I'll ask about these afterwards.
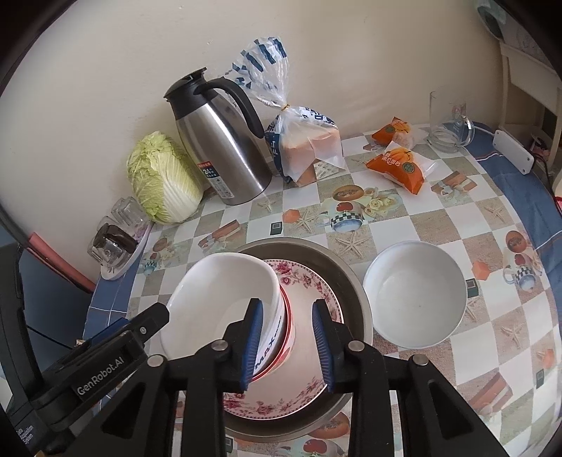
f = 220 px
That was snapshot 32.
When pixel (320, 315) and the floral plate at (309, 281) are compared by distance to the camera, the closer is pixel (320, 315).
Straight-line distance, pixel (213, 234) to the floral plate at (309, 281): 25 cm.
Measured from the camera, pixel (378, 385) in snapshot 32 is 5 cm away.
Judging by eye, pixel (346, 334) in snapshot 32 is 9 cm from the camera.
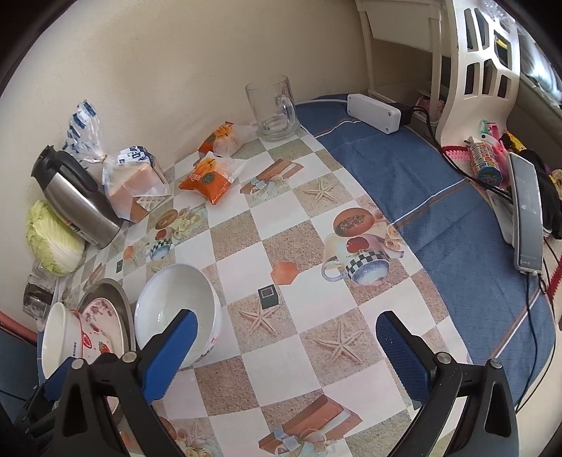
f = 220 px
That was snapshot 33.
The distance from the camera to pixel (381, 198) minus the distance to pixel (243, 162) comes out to -6 cm.
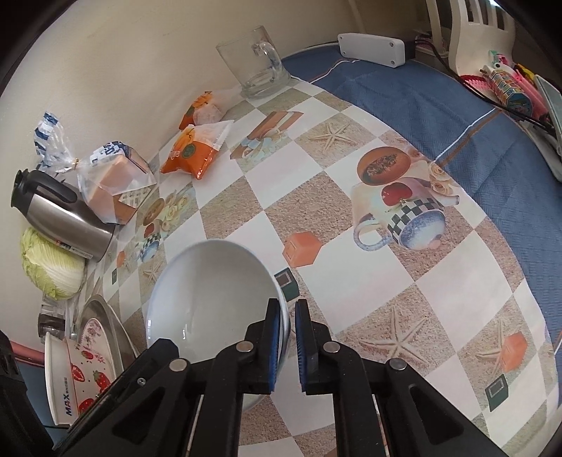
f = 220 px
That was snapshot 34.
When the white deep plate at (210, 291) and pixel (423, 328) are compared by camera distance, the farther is the white deep plate at (210, 291).
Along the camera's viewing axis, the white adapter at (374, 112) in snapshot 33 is 31 cm out.
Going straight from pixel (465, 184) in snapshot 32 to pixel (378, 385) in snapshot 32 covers 39 cm.
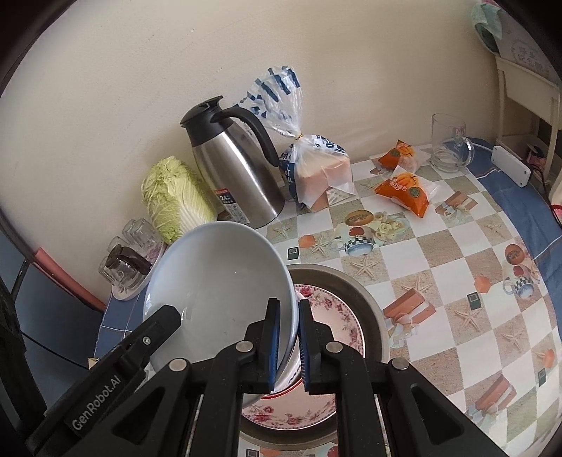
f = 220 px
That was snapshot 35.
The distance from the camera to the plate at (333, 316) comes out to 24 cm.
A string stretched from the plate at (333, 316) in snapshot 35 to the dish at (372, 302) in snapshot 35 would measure 5 cm.
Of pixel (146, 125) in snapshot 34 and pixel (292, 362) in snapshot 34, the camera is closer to pixel (292, 362) in snapshot 34.
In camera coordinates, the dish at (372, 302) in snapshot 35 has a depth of 22 cm.
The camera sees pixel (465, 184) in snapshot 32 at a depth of 27 cm.
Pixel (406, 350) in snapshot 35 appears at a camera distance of 22 cm.
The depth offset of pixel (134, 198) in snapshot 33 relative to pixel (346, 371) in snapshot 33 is 14 cm.
